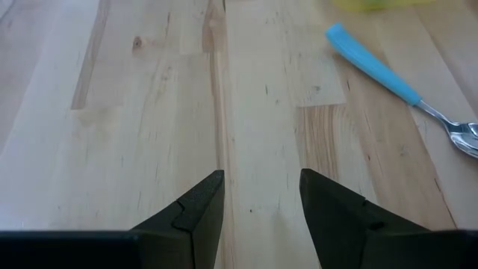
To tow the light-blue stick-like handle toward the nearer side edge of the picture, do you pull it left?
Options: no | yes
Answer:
no
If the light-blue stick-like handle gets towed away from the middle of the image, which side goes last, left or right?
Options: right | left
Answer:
left
